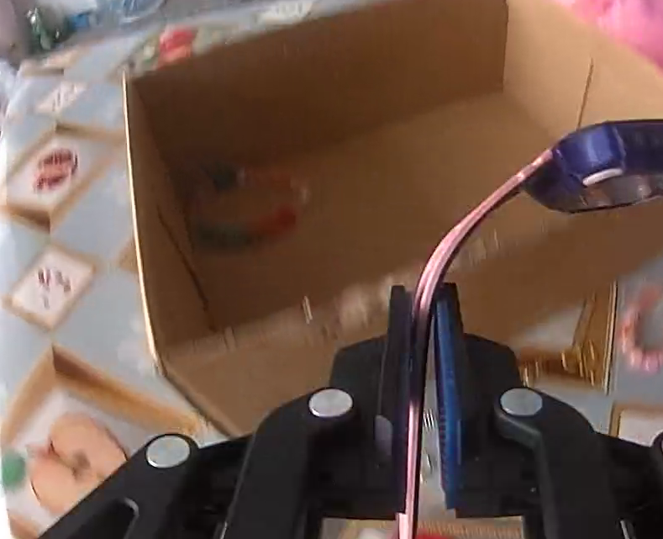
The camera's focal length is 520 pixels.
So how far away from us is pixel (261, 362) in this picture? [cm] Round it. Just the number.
20

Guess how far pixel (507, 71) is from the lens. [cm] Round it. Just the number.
41

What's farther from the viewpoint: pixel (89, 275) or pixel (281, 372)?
pixel (89, 275)

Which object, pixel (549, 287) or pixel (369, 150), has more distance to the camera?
pixel (369, 150)

